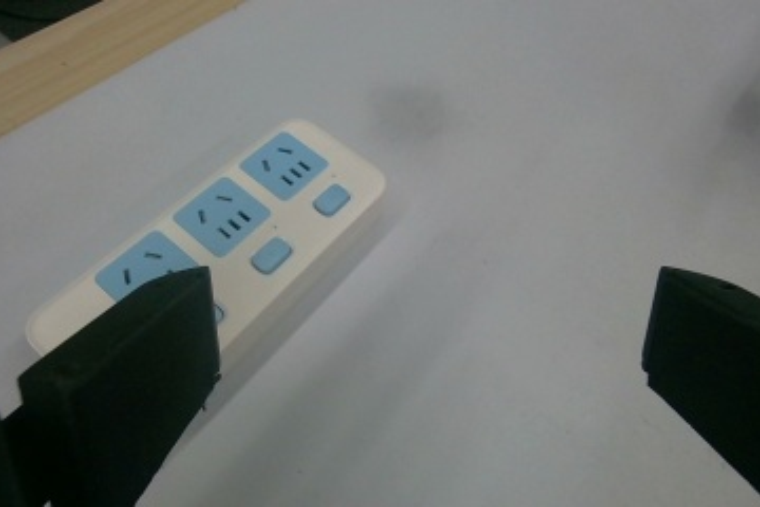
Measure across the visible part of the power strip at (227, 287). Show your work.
Actual span: about 7.5 cm
Endpoints: (168, 209), (263, 333)
Span in pixels = sqrt((263 - 168)^2 + (333 - 209)^2) = 156 px
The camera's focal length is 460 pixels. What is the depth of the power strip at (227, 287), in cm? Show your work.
Distance = focal length * actual span / span in pixels = 460 * 7.5 / 156 = 22.1 cm
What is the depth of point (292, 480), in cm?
19.8
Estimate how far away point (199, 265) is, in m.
0.208
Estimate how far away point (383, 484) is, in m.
0.201
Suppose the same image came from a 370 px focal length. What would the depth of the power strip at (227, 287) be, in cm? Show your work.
Distance = focal length * actual span / span in pixels = 370 * 7.5 / 156 = 17.8 cm
